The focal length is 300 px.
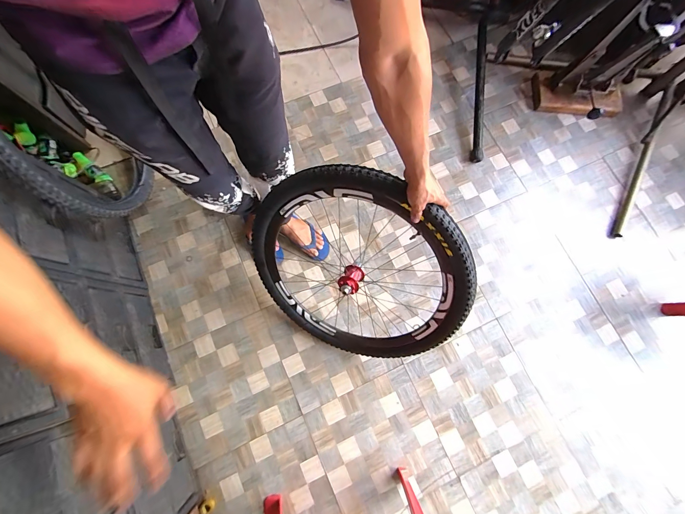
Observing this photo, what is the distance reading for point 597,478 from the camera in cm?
101.1

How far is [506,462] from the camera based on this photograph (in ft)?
3.361

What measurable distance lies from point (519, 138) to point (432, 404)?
45.84 inches

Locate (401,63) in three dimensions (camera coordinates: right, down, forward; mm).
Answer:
(73, -240, 374)

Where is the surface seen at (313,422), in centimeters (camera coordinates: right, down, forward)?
(-10.0, 57.6, 105.0)

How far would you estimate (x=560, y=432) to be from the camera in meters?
1.046

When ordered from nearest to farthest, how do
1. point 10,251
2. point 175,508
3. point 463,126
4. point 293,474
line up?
point 10,251
point 175,508
point 293,474
point 463,126

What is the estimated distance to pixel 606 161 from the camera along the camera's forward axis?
50.90 inches

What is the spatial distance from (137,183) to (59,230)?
35.8cm

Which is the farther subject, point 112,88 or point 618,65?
point 618,65

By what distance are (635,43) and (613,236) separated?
0.723 meters

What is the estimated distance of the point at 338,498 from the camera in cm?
100.7

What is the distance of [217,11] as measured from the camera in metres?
0.437

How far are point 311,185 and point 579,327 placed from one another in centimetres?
113.7

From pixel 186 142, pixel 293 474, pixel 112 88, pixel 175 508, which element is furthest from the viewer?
pixel 293 474

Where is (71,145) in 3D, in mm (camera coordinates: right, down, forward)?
(-1059, -434, 1177)

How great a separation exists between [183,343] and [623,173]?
6.243ft

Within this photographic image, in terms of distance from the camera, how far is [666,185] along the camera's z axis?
4.238ft

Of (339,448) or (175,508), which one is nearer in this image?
(175,508)

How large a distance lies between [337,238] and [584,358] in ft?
3.336

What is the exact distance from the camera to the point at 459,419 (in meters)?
1.055

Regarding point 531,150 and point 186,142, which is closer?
point 186,142

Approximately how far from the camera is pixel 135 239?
1160 millimetres
